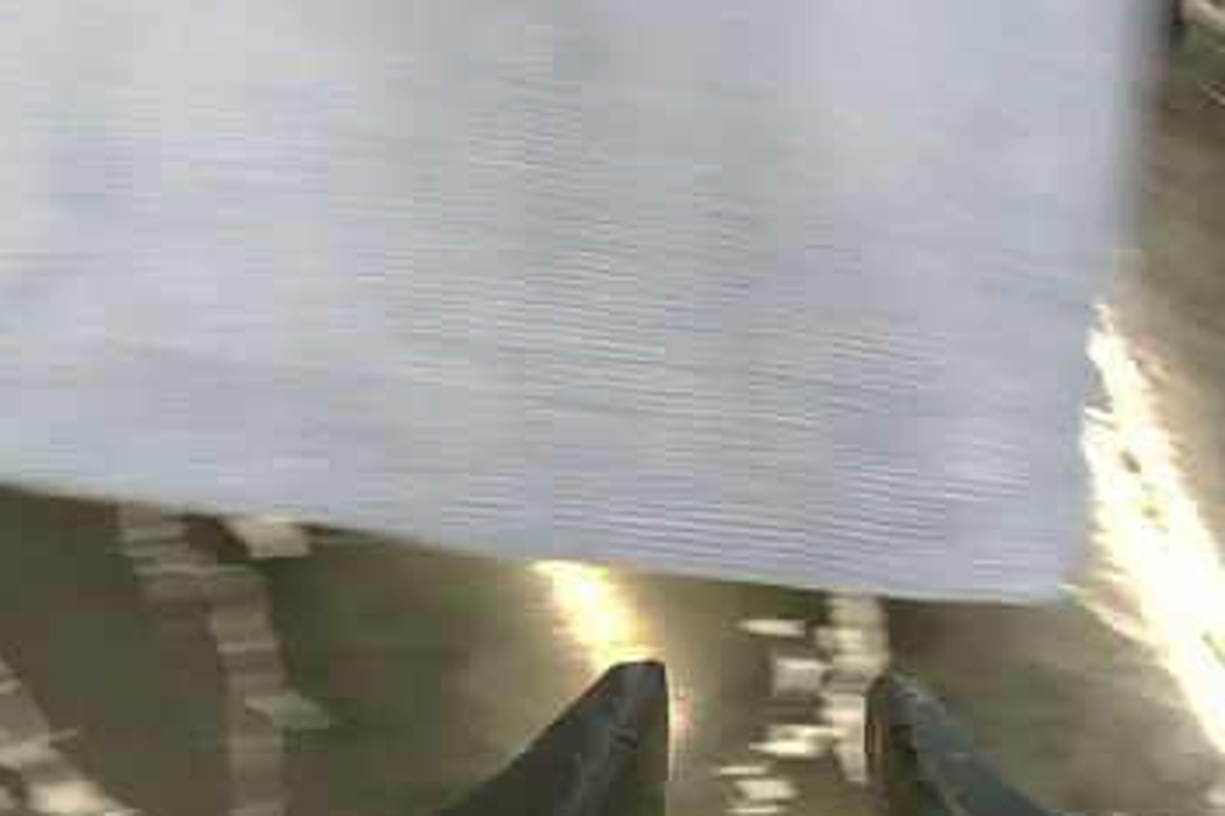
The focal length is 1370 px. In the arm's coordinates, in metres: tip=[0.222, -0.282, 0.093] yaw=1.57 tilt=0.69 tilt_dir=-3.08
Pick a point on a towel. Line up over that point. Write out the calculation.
Towel: pixel (453, 124)
Going straight down, the gripper lands at: (790, 592)
Error right in the image ≈ -0.051 m
Error up in the image ≈ 0.070 m
Image right, in the arm's axes = (cos(yaw), sin(yaw)) = (cos(1.57), sin(1.57)) = (0.001, 1.000)
Image up, in the arm's axes = (-sin(yaw), cos(yaw)) = (-1.000, 0.001)
Move = error right * image right + error up * image up = -0.051 * (0.001, 1.000) + 0.070 * (-1.000, 0.001) = (-0.070, -0.051) m
Goal = tip + move = (0.222, -0.282) + (-0.070, -0.051) = (0.152, -0.333) m
Length of the move = sqrt((-0.070)^2 + (-0.051)^2) = 0.087 m
Lined up to begin with (within 0.02 m)? 0.087 >= 0.02, so no
